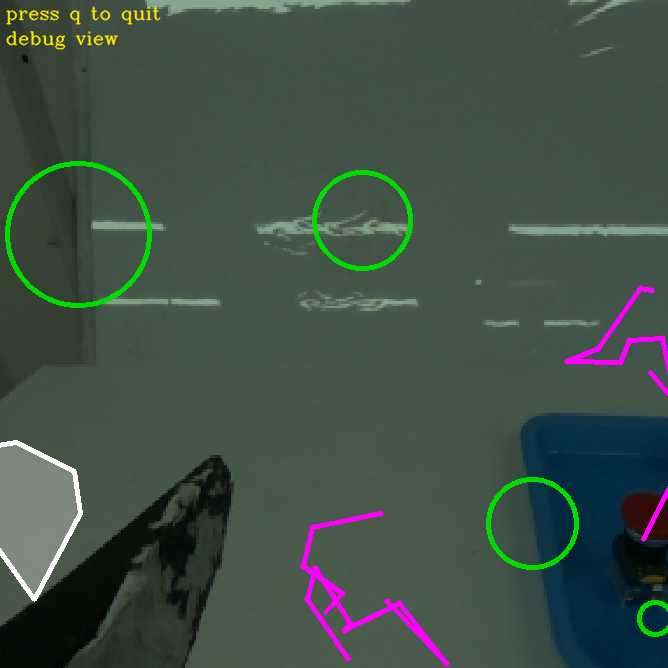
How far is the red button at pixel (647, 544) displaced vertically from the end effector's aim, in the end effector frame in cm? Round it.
22 cm down
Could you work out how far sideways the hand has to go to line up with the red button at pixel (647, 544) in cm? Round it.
14 cm to the right
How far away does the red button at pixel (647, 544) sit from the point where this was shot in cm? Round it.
35 cm
